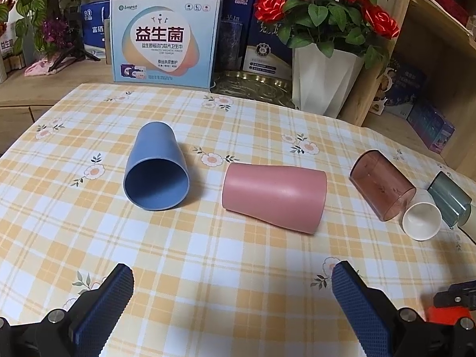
Which side of the pink cup located at 287,197 needs a block so the blue cup located at 156,177 can't slide sideways into it, left or right, from the camera's view?
Answer: left
If I stand where the camera is, which way do I move my hand to go from the red cup located at 387,190 to the pink cup located at 287,197, right or left?
Answer: left
Suppose a pointer is wrongly resting on the red cup located at 387,190 instead of the blue cup located at 156,177. To fix it, should it slide left or right in the picture?
Answer: left
